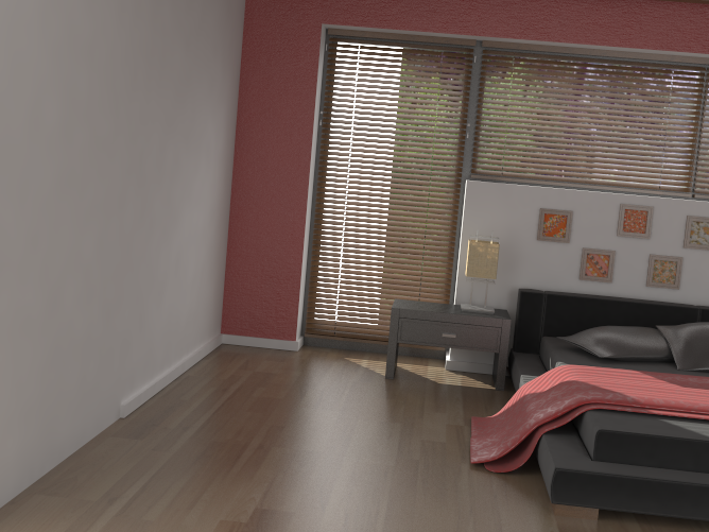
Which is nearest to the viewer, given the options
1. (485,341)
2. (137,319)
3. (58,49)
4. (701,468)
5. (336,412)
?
(58,49)

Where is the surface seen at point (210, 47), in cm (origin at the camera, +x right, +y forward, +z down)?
(-80, 524, -122)

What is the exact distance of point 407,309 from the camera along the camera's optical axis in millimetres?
5506

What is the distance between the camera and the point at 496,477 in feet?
12.8

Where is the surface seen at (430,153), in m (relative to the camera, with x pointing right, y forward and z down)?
(0.50, 6.18, -0.74)

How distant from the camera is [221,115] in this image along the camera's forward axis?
563 centimetres

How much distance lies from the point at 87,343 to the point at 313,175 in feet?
8.82

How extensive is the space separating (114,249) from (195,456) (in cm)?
94

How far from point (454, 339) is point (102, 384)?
2.22m

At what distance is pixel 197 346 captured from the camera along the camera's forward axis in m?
5.62

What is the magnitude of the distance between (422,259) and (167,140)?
2.16m

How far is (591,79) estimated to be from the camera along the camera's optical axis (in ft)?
19.8

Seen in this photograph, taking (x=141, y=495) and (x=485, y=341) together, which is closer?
(x=141, y=495)

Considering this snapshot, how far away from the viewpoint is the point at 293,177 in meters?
6.04

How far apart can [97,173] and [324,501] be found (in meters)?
1.55

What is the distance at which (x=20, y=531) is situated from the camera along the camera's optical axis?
2997 millimetres

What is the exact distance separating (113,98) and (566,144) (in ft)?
10.6

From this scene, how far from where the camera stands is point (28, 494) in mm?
3311

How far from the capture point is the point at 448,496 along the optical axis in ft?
11.9

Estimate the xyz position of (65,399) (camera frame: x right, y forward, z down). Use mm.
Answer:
(-1108, 3641, 512)

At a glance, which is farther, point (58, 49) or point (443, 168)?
point (443, 168)

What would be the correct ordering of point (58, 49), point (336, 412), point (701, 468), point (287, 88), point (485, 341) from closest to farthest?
point (58, 49), point (701, 468), point (336, 412), point (485, 341), point (287, 88)

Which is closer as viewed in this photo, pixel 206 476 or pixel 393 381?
pixel 206 476
